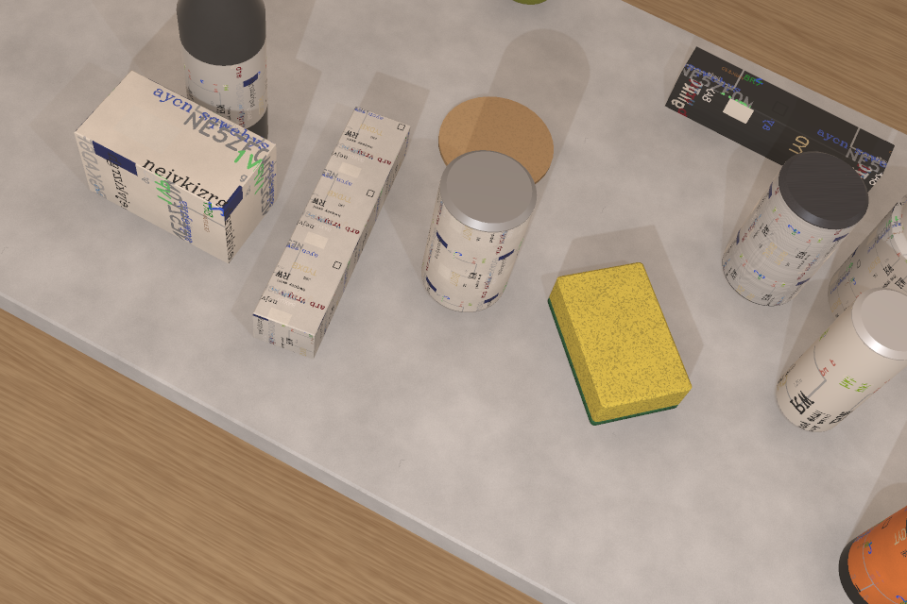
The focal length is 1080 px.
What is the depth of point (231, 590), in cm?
148.9
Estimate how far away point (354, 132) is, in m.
0.833
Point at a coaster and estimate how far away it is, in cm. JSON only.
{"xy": [497, 133], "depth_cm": 89.6}
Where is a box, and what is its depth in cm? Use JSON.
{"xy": [331, 234], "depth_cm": 78.7}
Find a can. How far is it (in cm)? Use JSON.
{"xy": [477, 229], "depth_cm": 71.2}
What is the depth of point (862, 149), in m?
0.887
